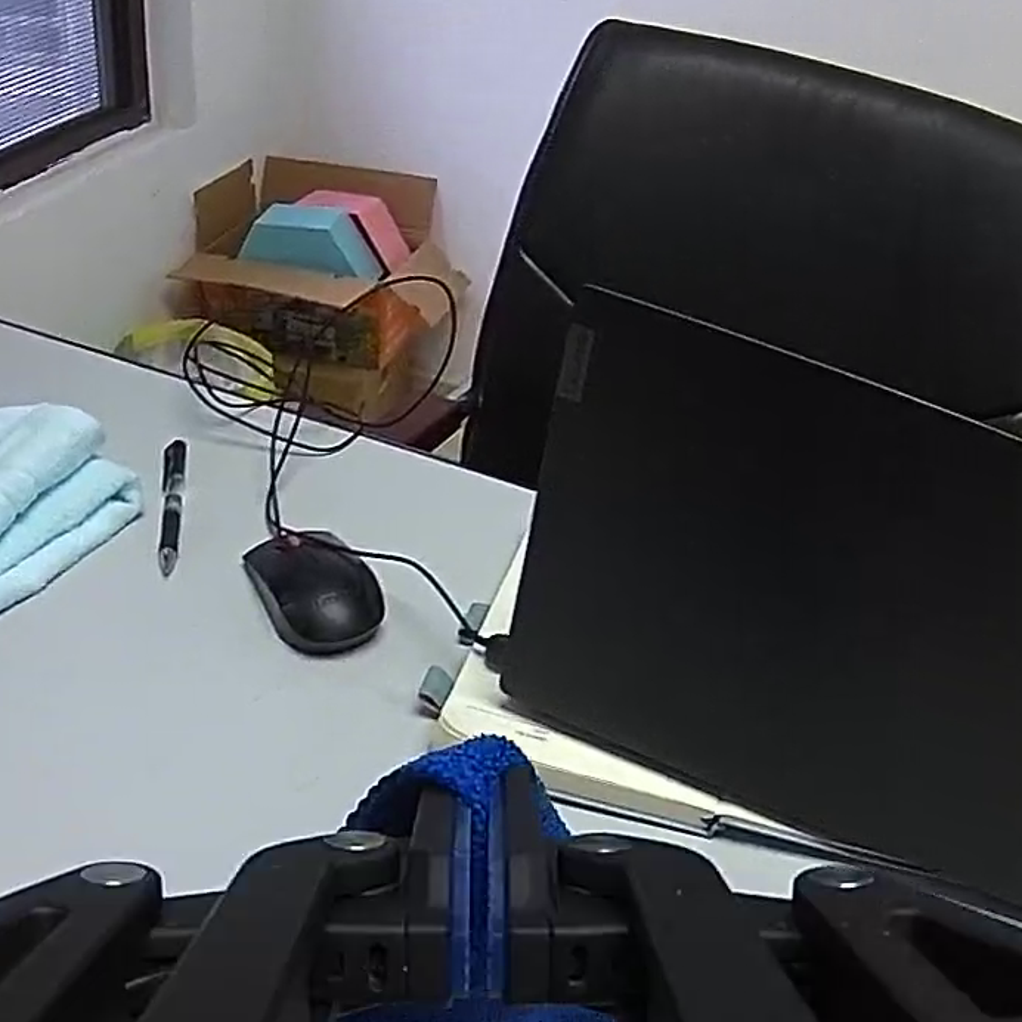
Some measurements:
- Which way do you tap the mouse, right or left in this view, to open the gap between it and the black laptop?
1: right
2: left
- 2
- Which side of the black laptop, right or left in the camera view, faces away from the mouse?
1: right
2: left
- 1
- Which would need the smaller protective sleeve, the black laptop or the mouse?
1: the black laptop
2: the mouse
- 2
- If I'm setting the mouse down, will it need less room than the black laptop?
1: no
2: yes
- 2
